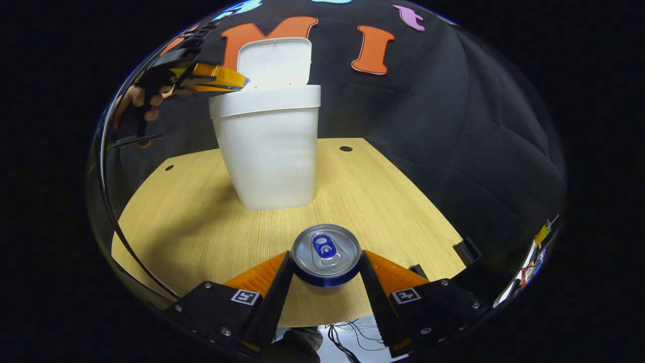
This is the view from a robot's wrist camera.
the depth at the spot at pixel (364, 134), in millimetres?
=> 717 mm
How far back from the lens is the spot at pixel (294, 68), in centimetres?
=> 29.8 cm
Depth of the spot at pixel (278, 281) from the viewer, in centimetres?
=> 9.3 cm
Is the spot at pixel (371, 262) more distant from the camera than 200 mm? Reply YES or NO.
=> NO
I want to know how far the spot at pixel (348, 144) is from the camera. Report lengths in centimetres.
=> 66.1 cm
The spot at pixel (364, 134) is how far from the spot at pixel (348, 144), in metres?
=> 0.132 m
